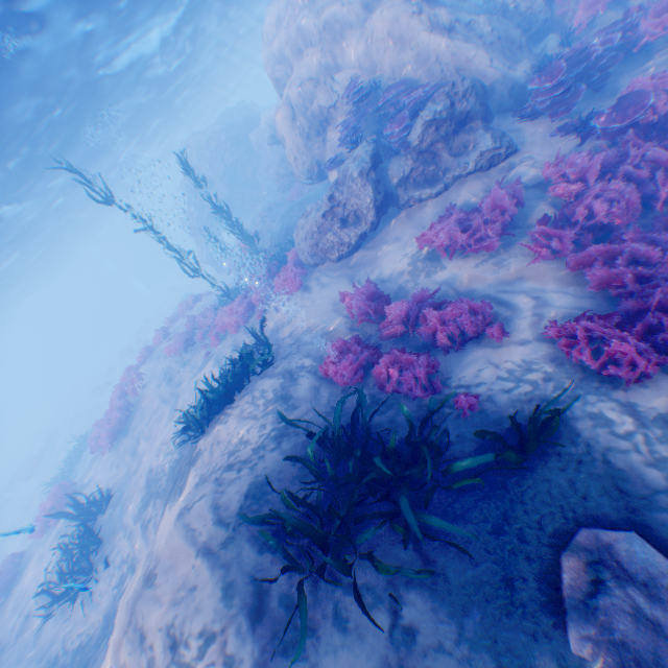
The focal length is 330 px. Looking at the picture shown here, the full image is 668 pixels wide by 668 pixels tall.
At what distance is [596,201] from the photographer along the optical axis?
649cm

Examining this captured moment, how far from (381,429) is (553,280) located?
4.23 meters

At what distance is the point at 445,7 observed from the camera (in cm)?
1062

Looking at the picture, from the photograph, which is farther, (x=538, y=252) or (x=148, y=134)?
(x=148, y=134)

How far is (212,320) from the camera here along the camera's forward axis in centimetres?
1688

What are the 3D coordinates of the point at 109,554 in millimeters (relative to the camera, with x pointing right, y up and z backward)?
(-6503, -6382, -9656)

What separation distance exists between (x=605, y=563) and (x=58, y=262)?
58787mm

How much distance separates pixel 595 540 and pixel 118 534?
12.2 m

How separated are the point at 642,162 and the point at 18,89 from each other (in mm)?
19450

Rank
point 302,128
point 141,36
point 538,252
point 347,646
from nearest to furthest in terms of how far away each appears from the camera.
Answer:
point 347,646, point 538,252, point 302,128, point 141,36

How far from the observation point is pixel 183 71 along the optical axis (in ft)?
80.7

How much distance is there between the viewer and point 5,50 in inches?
412

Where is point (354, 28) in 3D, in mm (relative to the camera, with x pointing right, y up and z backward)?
(739, 11083, -12125)

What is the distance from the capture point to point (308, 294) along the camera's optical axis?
11125 mm

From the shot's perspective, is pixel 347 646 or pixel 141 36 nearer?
pixel 347 646

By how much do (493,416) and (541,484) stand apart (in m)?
1.02

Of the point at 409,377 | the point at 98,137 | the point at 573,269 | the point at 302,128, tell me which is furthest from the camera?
the point at 98,137

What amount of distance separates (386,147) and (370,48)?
401 centimetres

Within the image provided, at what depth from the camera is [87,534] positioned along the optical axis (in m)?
10.5

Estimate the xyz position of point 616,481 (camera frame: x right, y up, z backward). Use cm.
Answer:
(301, -157, -356)

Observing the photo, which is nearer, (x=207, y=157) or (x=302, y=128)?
(x=302, y=128)

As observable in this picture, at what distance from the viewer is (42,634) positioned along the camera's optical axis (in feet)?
30.5

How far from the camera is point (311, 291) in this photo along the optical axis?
1112 centimetres
